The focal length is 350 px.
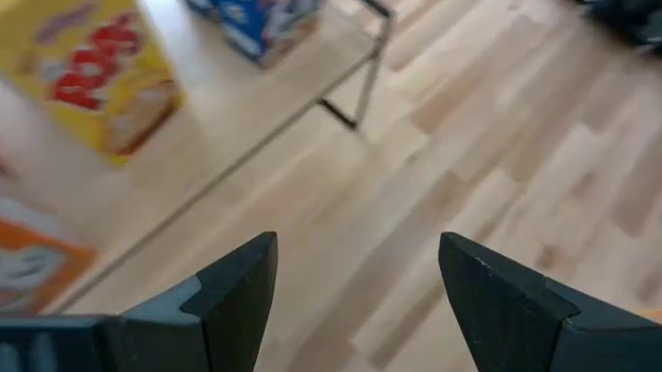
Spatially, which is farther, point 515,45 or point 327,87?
point 515,45

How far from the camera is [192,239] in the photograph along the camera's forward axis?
37.2cm

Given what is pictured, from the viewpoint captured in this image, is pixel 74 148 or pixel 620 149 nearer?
pixel 74 148

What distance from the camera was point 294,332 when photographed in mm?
346

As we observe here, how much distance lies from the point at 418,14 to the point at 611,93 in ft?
1.000

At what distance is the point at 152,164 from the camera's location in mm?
243

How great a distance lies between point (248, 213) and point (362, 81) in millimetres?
234

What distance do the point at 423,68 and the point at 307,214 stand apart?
268 millimetres

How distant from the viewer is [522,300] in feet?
0.219

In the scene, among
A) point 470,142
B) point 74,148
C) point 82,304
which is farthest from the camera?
point 470,142

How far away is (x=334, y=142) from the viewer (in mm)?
430

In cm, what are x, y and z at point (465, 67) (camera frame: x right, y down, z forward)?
(19.3, -17.0, 49.2)

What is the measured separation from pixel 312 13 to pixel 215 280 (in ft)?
0.862

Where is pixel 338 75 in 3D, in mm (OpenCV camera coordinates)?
(6, -91, 286)

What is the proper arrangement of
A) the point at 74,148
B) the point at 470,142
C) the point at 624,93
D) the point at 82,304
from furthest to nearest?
the point at 624,93 → the point at 470,142 → the point at 82,304 → the point at 74,148

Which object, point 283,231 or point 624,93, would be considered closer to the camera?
point 283,231

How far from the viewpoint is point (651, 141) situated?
470 millimetres

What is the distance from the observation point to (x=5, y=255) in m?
0.162

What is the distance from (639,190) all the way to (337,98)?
40.9 centimetres

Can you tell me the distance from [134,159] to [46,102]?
0.074 m

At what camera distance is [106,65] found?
0.189 m

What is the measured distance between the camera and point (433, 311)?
0.365 meters

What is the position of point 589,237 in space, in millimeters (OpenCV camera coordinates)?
(312, 62, 410)
